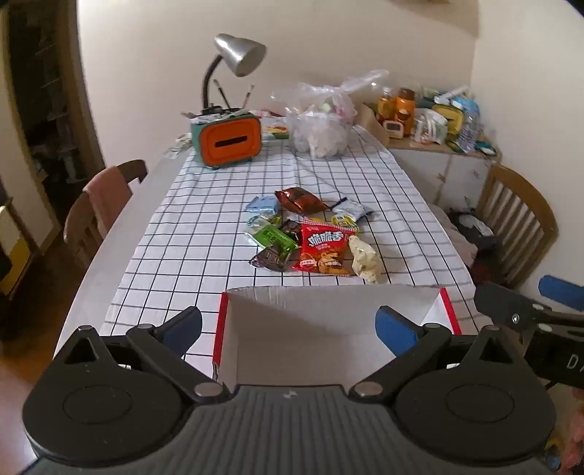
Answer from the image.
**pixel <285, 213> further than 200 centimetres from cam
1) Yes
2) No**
2)

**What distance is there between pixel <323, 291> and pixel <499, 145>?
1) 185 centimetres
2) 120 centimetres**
2)

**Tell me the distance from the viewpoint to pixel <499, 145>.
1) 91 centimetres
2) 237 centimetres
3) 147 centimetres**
1)

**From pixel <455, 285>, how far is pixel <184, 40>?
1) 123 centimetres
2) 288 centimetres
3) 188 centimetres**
1)

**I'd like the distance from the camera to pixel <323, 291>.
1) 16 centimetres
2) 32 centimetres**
2)

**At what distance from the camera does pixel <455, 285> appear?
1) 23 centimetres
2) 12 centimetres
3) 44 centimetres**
3)

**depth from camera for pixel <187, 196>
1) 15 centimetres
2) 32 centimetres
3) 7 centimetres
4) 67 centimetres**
4)

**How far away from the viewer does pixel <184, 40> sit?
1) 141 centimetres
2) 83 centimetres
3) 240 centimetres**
2)

